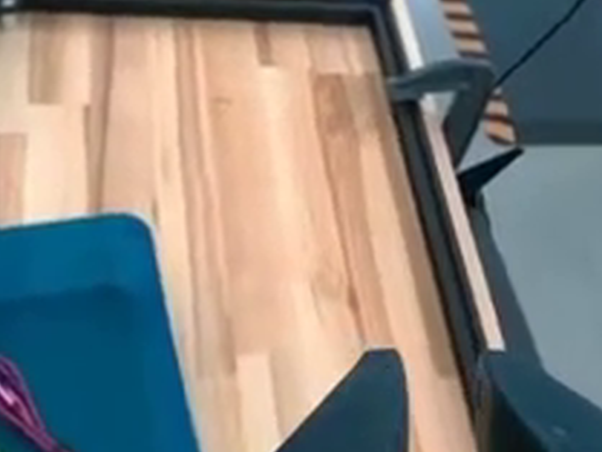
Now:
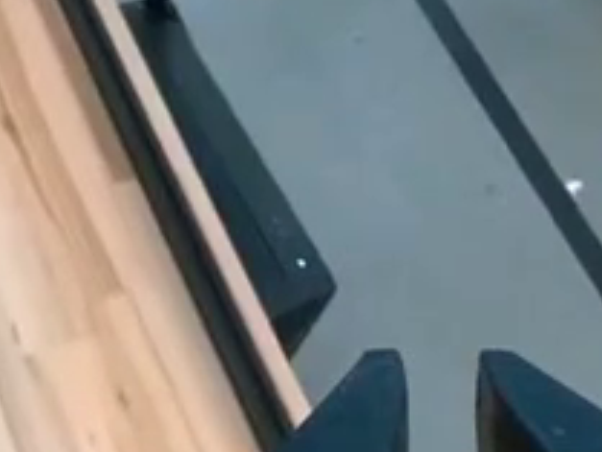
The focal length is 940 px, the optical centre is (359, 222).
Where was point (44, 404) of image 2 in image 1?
out of view
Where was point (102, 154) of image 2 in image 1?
[430, 346]
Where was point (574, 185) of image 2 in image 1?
out of view
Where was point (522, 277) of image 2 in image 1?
out of view
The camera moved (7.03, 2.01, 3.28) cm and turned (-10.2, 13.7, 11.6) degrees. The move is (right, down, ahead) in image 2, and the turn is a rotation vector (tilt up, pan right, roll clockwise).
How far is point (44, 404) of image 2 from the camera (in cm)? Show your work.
In image 1: out of view, so can't triangulate
Depth ≈ 55.2 cm
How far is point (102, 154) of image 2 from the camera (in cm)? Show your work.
In image 1: (430, 346)
Lens distortion: small
Corrected for the turn = (430, 346) rotated by (10.2, -13.7, -11.6) degrees = (212, 185)
Parallax in x = 212 − 102 = 110 px
Pixels from centre = 212 − 359 = -147 px
Depth = (focal length × move right − pixels from centre × move ahead) ÷ parallax = (940 × 7.03 − (-147) × 3.28) ÷ 110 = (6608.2 − (-482.16)) ÷ 110 = 7090.36 ÷ 110 = 64.5 cm
